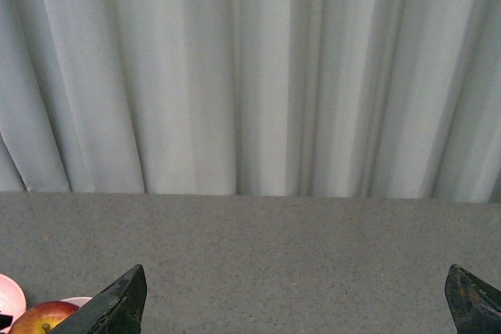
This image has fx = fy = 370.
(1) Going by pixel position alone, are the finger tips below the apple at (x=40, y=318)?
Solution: No.
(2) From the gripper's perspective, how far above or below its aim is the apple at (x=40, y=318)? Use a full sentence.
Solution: In the eye-in-hand camera, the up/down gap between the gripper's aim and the apple at (x=40, y=318) is 20.9 cm down.
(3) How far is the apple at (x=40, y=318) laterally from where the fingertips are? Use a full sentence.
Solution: Measured left/right from the fingertips, the apple at (x=40, y=318) sits 21.8 cm to the left.
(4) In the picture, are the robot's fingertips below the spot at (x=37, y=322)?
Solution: No.
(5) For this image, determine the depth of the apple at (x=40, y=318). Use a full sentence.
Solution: In camera coordinates, the apple at (x=40, y=318) has a depth of 34.8 cm.
